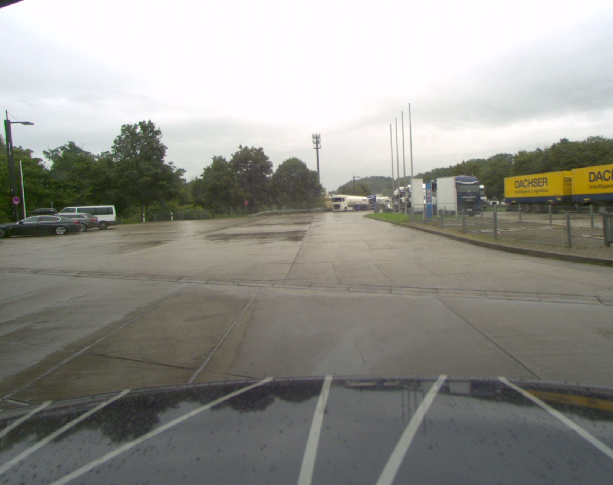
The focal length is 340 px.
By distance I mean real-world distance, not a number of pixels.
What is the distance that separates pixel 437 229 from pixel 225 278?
11717mm

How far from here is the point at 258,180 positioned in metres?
60.5

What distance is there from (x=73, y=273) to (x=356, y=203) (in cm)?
6682

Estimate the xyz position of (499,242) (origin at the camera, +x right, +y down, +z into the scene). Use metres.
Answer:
(6.38, 0.01, 10.74)

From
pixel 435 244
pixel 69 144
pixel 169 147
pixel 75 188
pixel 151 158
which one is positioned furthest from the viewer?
pixel 69 144

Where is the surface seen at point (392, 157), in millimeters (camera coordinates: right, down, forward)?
(9431, -9160, 35195)

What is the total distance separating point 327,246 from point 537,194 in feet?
95.0

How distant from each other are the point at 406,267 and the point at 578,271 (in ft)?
12.3

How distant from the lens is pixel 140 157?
4155 cm

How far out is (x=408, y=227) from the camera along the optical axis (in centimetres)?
1996

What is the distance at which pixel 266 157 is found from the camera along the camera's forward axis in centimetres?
5964

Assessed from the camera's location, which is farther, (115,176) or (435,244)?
(115,176)

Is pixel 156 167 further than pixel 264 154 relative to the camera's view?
No

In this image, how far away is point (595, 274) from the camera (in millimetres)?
6967

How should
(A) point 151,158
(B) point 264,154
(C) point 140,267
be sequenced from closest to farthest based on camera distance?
(C) point 140,267 < (A) point 151,158 < (B) point 264,154

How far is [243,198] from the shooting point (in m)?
55.2

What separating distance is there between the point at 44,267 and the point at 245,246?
6357 mm

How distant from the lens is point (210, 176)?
55351mm

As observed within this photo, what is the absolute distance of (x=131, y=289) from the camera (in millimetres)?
7539

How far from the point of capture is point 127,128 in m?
42.8

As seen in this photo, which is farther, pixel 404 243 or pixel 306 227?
pixel 306 227

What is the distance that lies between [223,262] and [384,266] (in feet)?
15.4

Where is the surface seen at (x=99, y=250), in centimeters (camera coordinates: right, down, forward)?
(-854, 25, 1479)
